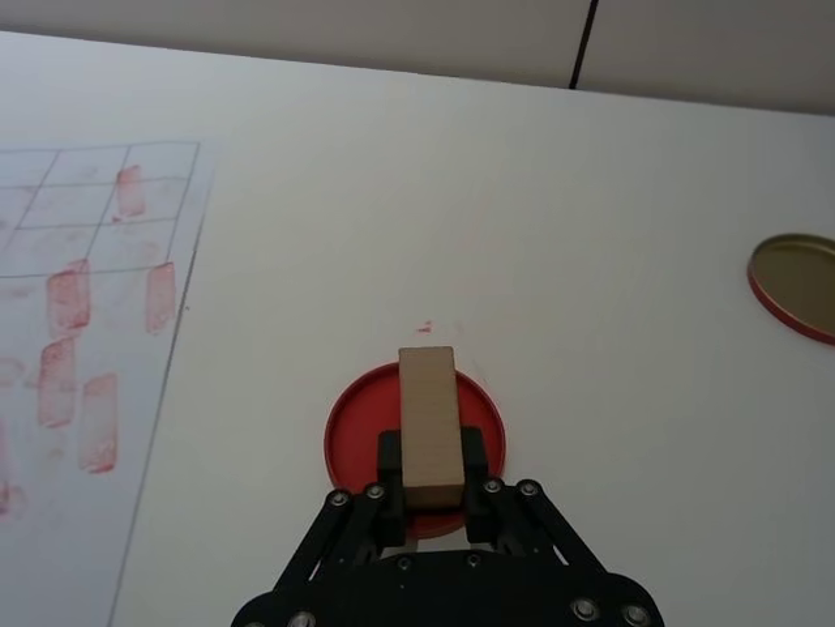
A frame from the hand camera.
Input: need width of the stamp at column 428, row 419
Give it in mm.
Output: 19 mm
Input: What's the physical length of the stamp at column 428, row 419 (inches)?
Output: 2.0 in
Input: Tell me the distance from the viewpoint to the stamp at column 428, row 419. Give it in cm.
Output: 16.3 cm
